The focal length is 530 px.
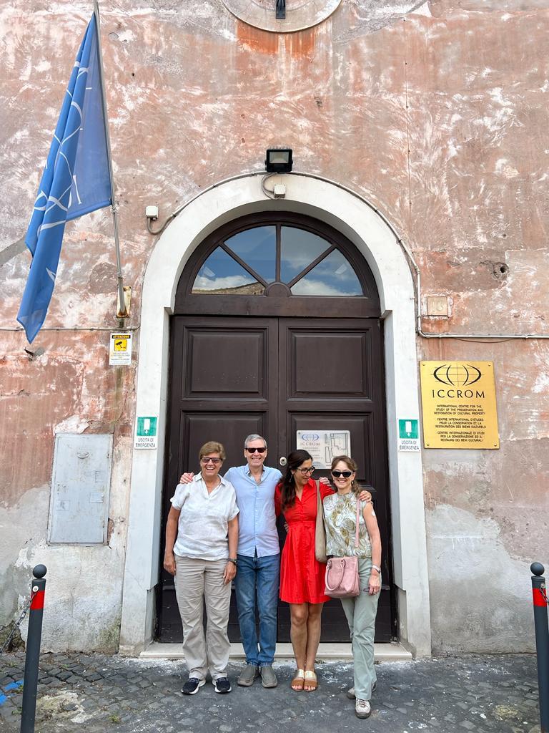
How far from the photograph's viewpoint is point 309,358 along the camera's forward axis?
538 centimetres

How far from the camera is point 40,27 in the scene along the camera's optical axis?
5.62m

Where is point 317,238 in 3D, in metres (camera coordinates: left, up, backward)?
(-0.47, 1.38, -5.72)

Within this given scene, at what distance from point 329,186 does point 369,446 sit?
8.71 feet

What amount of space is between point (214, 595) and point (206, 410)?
1.82m

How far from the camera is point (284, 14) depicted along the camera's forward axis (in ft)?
18.7

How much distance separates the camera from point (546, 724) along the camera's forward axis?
10.5ft

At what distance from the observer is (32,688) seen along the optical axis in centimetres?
311

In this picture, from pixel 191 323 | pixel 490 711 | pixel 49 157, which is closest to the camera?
pixel 490 711

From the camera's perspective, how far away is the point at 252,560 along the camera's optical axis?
13.3 feet

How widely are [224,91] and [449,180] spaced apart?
8.27ft

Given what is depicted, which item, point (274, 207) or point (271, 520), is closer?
point (271, 520)

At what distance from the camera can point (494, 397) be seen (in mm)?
5035

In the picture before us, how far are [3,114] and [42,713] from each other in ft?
17.9

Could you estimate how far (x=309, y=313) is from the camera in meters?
5.43

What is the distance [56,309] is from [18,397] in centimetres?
91

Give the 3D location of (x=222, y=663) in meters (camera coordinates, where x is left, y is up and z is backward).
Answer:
(0.38, -2.20, -3.93)

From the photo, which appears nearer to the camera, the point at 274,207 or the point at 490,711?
the point at 490,711

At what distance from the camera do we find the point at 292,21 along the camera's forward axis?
5699 millimetres

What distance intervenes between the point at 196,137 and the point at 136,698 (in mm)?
5024

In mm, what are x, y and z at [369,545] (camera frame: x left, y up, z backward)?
(-683, -1290, -3820)

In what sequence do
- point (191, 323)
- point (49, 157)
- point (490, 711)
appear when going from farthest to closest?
1. point (191, 323)
2. point (49, 157)
3. point (490, 711)
